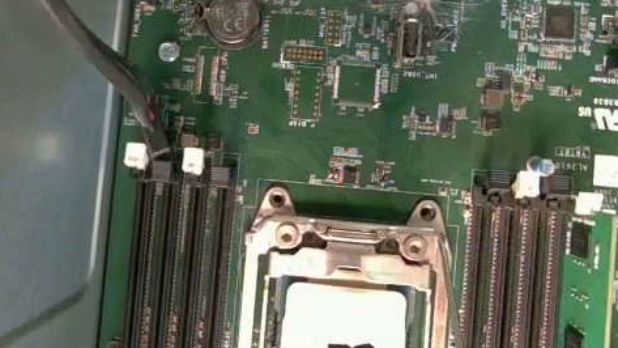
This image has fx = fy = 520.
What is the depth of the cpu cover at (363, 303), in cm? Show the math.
Actual size ~ 7.8 cm
Endpoints: (241, 298), (455, 308)
Size in pixels = sqrt((455 - 241)**2 + (308 - 298)**2) = 214 px
Depth = focal length * actual size / size in pixels = 520 * 7.8 / 214 = 19.0 cm
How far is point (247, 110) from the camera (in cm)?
19.7
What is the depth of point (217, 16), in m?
0.193
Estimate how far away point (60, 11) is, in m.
0.119
